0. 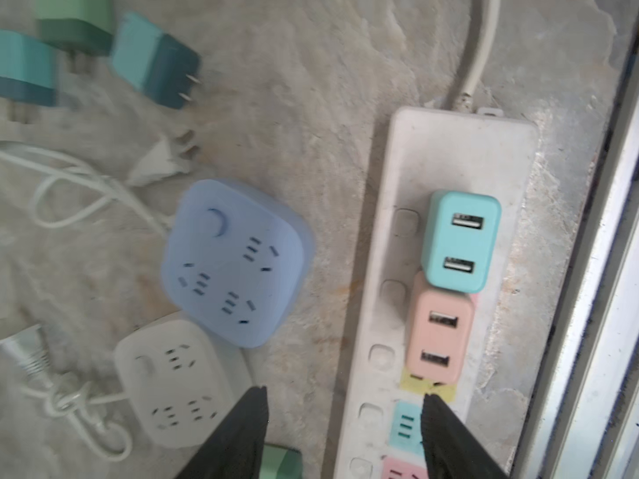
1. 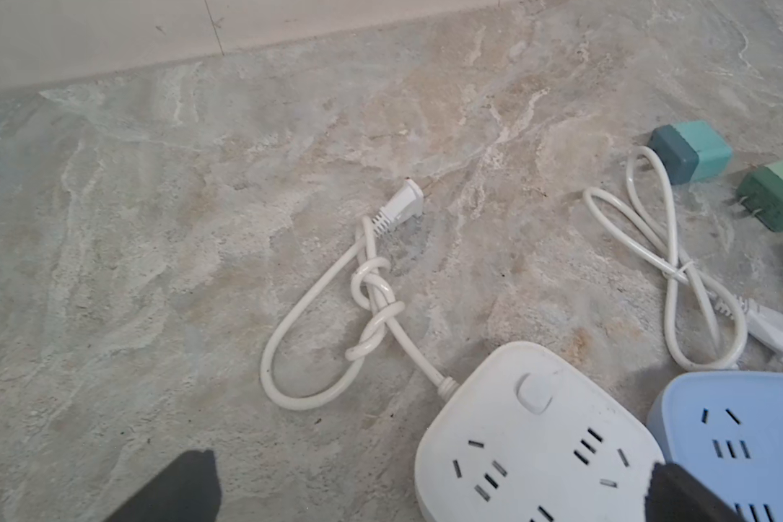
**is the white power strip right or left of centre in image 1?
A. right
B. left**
A. right

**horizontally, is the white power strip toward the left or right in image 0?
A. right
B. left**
A. right

